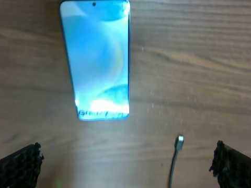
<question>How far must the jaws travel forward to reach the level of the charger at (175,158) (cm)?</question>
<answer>16.1 centimetres.</answer>
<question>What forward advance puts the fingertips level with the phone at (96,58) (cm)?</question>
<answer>13.0 centimetres.</answer>
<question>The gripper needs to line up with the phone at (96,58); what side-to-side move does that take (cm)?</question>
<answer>Left: 3.0 centimetres.</answer>
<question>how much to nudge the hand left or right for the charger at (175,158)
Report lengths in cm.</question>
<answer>Right: 10.0 centimetres.</answer>
